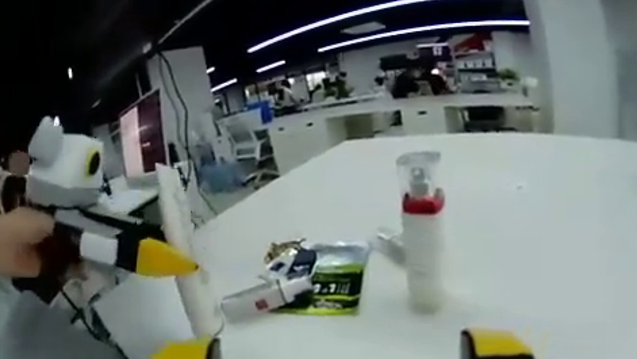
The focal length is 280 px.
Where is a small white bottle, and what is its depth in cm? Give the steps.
Pixel: (421, 195)
Opposite edges: (401, 233), (442, 230)
Apparent size = √((442 − 401)² + (233 − 230)²) = 41 px
True size ≈ 3.9 cm
Distance = focal length × true size / apparent size = 280 × 3.9 / 41 = 26.6 cm
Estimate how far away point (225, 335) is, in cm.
30.6
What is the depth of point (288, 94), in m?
4.891
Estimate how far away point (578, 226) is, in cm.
33.4
